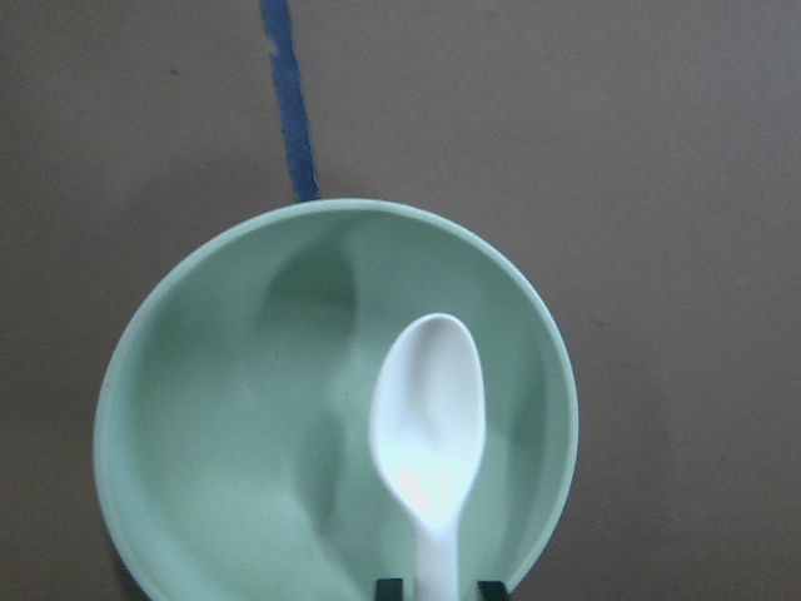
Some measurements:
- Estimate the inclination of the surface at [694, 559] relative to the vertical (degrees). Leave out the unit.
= 90
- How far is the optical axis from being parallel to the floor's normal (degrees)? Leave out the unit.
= 11
